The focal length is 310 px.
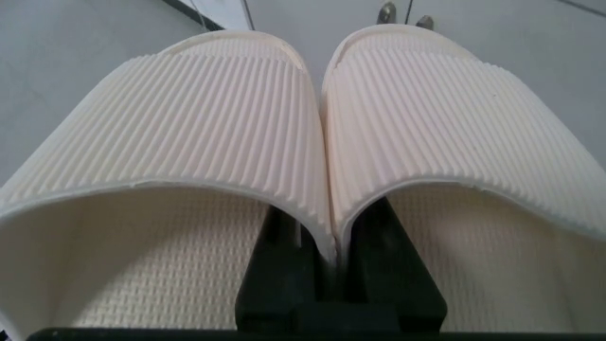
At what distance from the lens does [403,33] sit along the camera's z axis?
0.557ft

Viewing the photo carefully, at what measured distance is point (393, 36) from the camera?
0.168 m
